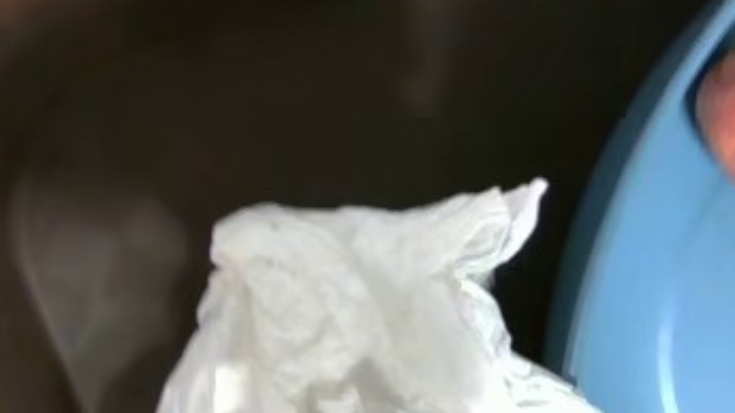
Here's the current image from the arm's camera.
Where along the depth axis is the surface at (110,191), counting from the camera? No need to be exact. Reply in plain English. 14 centimeters.
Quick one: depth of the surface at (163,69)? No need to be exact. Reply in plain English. Somewhere near 14 centimeters.
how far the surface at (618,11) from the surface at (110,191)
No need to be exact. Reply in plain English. I'd say 11 centimeters.
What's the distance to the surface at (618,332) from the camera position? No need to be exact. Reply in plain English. It's roughly 14 centimeters from the lens.
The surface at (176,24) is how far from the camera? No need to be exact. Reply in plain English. 14 centimeters, roughly.
